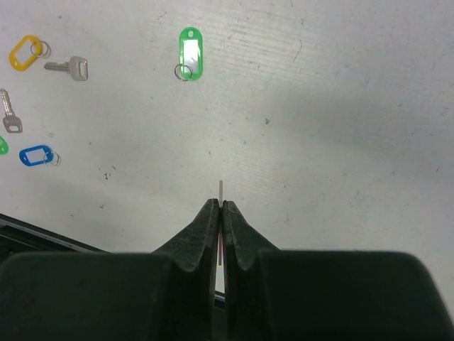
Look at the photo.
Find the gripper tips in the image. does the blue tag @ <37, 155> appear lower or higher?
In the image, the blue tag @ <37, 155> appears higher than the gripper tips.

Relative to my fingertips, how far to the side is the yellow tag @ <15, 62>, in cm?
Lining my fingers up with the yellow tag @ <15, 62> takes a sideways move of 23.4 cm left.

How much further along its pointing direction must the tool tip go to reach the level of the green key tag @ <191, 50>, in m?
The forward offset of the green key tag @ <191, 50> from the gripper's fingertips along the gripper's pointing direction is 0.181 m.

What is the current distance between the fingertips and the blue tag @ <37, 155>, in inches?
The distance separating the blue tag @ <37, 155> from the fingertips is 11.9 in.

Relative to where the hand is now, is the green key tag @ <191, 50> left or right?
The side of the gripper that the green key tag @ <191, 50> is on is the left.

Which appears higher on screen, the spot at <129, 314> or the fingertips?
The fingertips are higher in the picture.

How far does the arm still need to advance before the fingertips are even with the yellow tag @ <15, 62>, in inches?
For the fingertips to be even with the yellow tag @ <15, 62>, the arm must advance 8.3 in.

